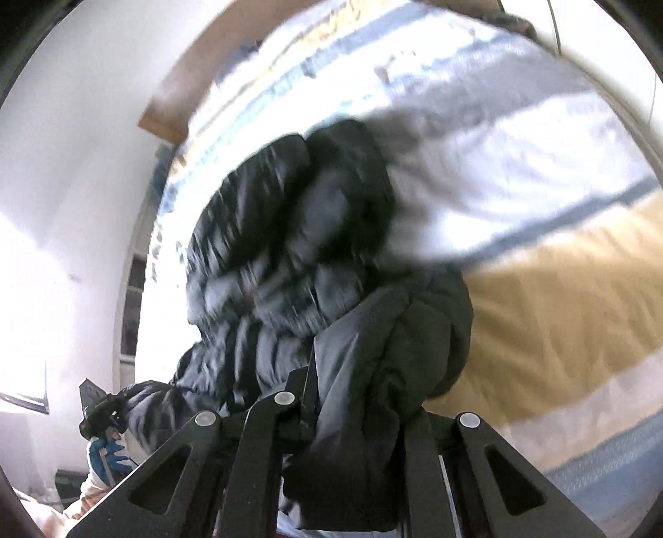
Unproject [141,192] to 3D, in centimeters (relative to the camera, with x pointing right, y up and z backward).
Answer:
(-163.8, 75.6, -156.4)

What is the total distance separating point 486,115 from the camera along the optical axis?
273 millimetres

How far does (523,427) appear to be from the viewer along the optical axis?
0.575ft

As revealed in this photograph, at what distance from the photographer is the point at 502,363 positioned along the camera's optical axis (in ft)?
0.684

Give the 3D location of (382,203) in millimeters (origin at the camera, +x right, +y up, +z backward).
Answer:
(54, 95, -295)

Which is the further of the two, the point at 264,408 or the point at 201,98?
the point at 201,98

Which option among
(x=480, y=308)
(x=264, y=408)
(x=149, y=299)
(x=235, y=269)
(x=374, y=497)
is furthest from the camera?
(x=149, y=299)

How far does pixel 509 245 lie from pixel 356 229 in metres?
0.178

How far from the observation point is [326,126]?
0.356 m

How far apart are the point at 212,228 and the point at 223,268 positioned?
6.3 cm

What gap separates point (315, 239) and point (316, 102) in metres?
0.485

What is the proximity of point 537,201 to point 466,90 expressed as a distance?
9.61 inches

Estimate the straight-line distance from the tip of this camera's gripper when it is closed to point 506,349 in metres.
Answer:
0.189

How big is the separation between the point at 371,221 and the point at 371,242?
1.04 inches

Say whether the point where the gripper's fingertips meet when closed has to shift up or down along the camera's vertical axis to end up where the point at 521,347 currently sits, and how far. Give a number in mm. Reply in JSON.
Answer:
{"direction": "down", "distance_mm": 28}

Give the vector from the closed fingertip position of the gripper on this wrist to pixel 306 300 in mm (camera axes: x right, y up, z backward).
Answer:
(-38, 16, -165)

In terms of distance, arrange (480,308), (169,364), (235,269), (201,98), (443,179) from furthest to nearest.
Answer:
(201,98), (169,364), (235,269), (443,179), (480,308)

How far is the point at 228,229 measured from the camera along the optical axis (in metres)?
0.324

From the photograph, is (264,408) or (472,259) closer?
(264,408)

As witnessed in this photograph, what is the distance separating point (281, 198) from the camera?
325mm

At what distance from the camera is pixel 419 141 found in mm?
327

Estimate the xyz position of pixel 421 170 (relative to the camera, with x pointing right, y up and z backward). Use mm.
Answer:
(115, 155, -314)

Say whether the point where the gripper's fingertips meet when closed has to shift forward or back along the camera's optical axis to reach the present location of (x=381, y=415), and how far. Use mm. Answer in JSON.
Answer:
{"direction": "back", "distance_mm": 57}

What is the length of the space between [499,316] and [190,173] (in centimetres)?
143.1

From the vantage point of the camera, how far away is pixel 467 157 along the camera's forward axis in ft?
0.917

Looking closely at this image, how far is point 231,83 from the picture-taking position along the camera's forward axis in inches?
39.59

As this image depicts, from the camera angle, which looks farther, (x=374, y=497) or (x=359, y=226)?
(x=359, y=226)
